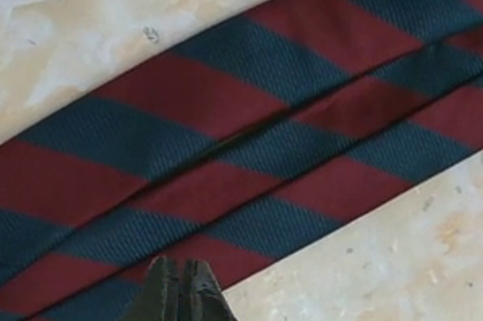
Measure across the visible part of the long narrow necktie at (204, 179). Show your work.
Physical span ~ 7.6 cm
Edges: (143, 63), (253, 271)
Span in the image = sqrt((253 - 143)**2 + (271 - 63)**2) = 235 px
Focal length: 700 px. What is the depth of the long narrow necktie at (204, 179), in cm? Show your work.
Depth = focal length * physical span / span in the image = 700 * 7.6 / 235 = 22.6 cm
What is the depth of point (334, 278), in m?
0.242
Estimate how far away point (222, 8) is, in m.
0.222
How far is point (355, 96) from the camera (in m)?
0.234
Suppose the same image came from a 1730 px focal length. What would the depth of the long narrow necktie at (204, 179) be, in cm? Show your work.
Depth = focal length * physical span / span in the image = 1730 * 7.6 / 235 = 55.9 cm
